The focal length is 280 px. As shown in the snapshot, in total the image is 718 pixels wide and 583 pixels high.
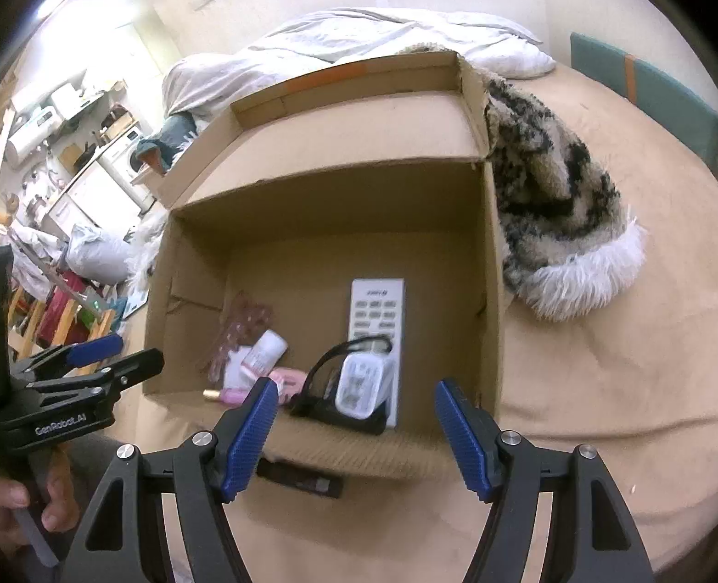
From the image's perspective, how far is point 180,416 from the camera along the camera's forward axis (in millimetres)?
172

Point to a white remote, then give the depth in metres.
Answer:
(377, 303), 0.229 metres

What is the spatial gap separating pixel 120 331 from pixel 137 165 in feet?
6.049

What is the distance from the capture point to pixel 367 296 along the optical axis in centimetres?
23.3

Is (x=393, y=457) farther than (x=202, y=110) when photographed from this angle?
No

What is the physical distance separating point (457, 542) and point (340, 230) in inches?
11.52

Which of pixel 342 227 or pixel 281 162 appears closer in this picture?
pixel 281 162

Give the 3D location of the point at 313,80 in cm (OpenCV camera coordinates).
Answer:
(-5.2, -24.7, 26.0)

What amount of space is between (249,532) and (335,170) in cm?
31.3

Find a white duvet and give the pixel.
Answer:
(361, 34)

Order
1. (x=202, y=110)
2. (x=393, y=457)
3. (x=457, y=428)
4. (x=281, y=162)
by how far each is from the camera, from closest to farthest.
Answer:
(x=457, y=428) < (x=393, y=457) < (x=281, y=162) < (x=202, y=110)

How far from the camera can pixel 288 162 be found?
19.6 centimetres

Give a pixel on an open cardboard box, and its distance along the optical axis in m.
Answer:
(323, 230), 0.270 m

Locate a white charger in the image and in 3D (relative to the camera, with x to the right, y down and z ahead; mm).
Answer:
(363, 386), at (3, 61, 175)

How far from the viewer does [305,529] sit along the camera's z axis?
6.79 inches

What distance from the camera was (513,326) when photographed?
229 mm

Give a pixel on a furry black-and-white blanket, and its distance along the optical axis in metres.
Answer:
(553, 198), 0.219 metres

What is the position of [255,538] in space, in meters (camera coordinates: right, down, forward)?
(-0.096, 0.224, 0.171)

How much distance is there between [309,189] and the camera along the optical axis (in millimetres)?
198

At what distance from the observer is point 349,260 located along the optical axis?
26.7 centimetres

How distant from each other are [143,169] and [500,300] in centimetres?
107.6

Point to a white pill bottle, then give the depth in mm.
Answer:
(264, 352), 242 mm

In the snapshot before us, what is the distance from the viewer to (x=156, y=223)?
385 mm
